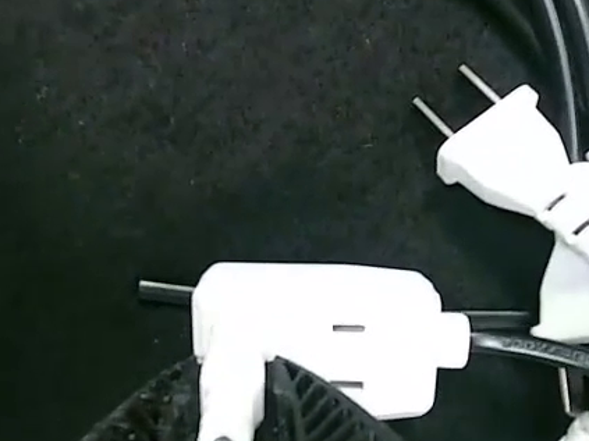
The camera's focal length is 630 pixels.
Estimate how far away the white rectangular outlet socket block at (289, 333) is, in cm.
12.6
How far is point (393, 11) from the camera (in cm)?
13.8
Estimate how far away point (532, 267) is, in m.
0.143
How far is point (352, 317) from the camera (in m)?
0.124
